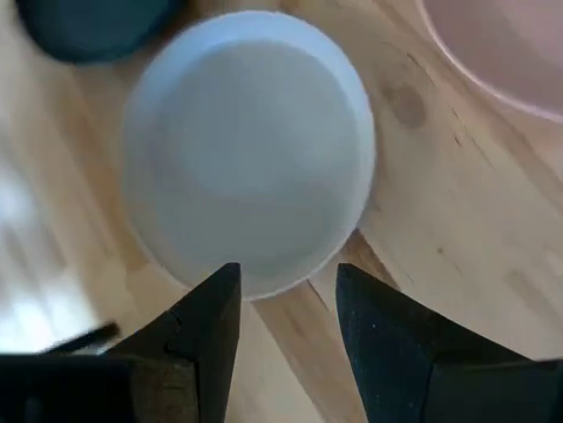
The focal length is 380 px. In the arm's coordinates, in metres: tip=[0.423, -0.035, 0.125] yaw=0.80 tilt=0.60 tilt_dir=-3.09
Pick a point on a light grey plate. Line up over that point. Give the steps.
Light grey plate: pixel (248, 153)
Spot straight below the gripper: (376, 255)
Gap right in the image ≈ -0.085 m
Gap up in the image ≈ 0.068 m
Image right, in the arm's axes = (cos(yaw), sin(yaw)) = (cos(0.80), sin(0.80)) = (0.697, 0.717)
Image up, in the arm's axes = (-sin(yaw), cos(yaw)) = (-0.717, 0.697)
Move = gap right × image right + gap up × image up = -0.085 × (0.697, 0.717) + 0.068 × (-0.717, 0.697) = (-0.108, -0.014) m
New position = tip + move = (0.423, -0.035) + (-0.108, -0.014) = (0.315, -0.049) m
Length of the move = √((-0.108)² + (-0.014)²) = 0.109 m
Lined up already (within 0.02 m)? 0.109 ≥ 0.02, so no
